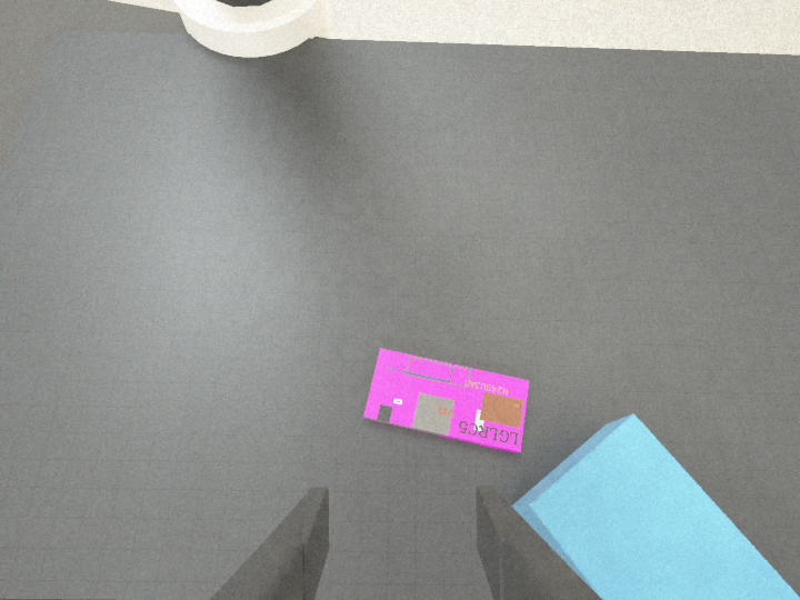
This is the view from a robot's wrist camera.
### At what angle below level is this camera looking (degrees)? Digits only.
67

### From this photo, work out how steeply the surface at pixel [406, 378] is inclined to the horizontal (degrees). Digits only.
0

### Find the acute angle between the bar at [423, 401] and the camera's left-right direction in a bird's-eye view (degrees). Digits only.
12

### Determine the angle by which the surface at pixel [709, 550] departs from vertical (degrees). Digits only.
90

